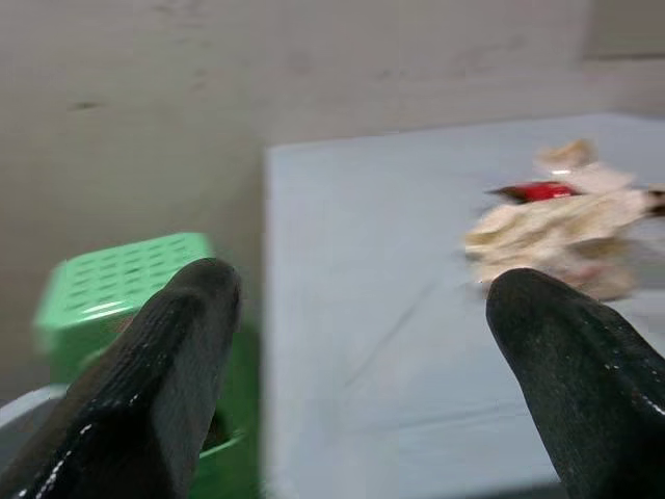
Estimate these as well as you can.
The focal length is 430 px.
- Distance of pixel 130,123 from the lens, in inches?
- 33.2 in.
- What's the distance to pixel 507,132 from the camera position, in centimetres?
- The depth is 83.9 cm.
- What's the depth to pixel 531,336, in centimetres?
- I'd estimate 8.6 cm.
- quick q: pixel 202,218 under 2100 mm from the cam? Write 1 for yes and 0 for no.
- 1
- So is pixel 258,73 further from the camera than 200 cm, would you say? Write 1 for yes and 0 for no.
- 0
